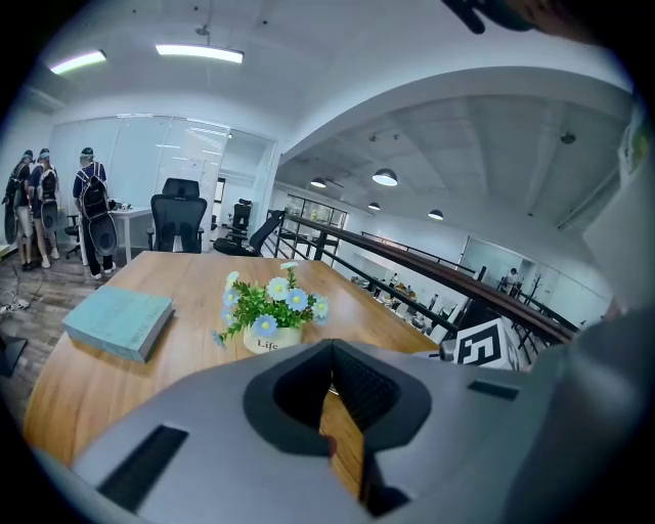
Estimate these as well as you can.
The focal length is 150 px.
(1) Okay, the point at (306, 207) versus the point at (266, 162): which one's closer to the camera?
Options: the point at (306, 207) | the point at (266, 162)
Solution: the point at (266, 162)
(2) how far is the point at (361, 225) from the point at (272, 214) in real life
Options: 9.2 ft | 14.6 ft
Solution: 14.6 ft
(3) Need to know the nearer one: the point at (276, 255) or the point at (272, 214).
Options: the point at (272, 214) | the point at (276, 255)
Solution: the point at (272, 214)
(4) How far off is the point at (361, 225) from whoever took this picture?
Options: 40.8 ft | 19.3 ft | 9.1 ft
Solution: 19.3 ft
